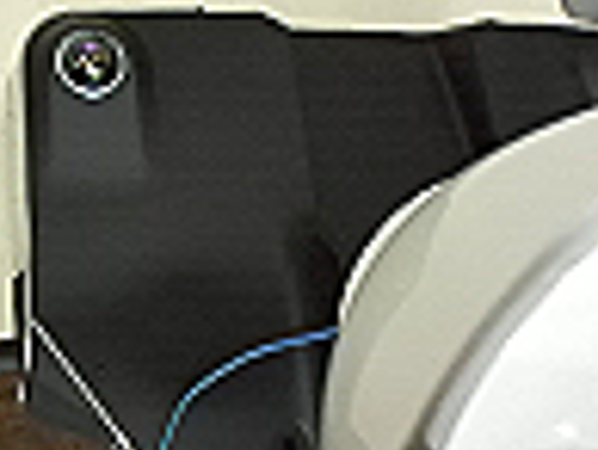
What's the 3D distance the point at (212, 89) to the point at (157, 329)? Use inches. Just the number.
7.8
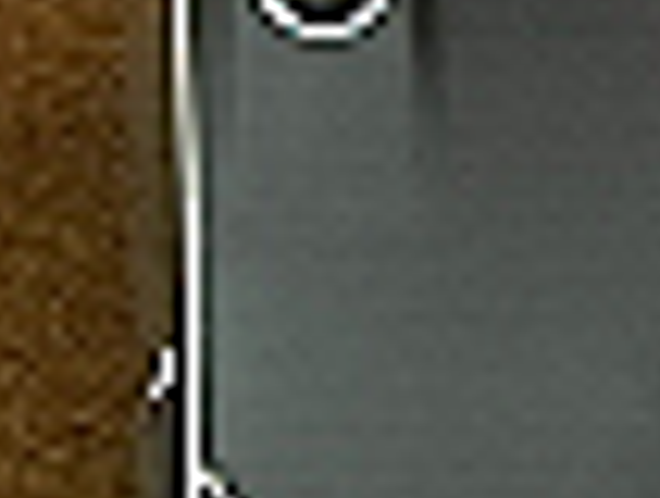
What's the 3D distance the point at (392, 68) to the point at (354, 217)? Use inches. Just the number.
2.5
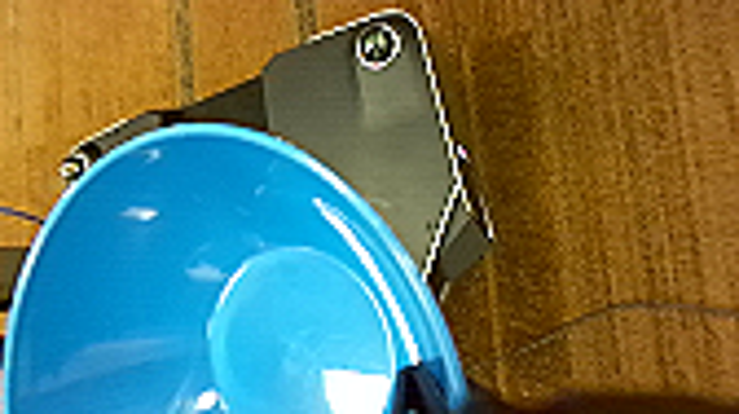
What's the 3D distance the point at (59, 55) to the point at (292, 301)? Use inches. Just the number.
50.5
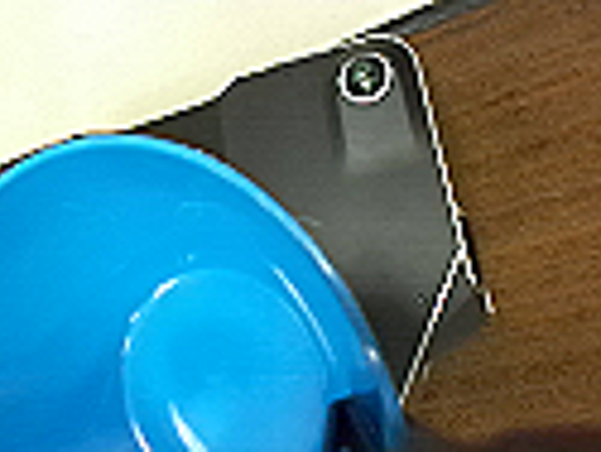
What's the 3D distance the point at (300, 137) to the point at (305, 98)? Use inches. Just the number.
1.8
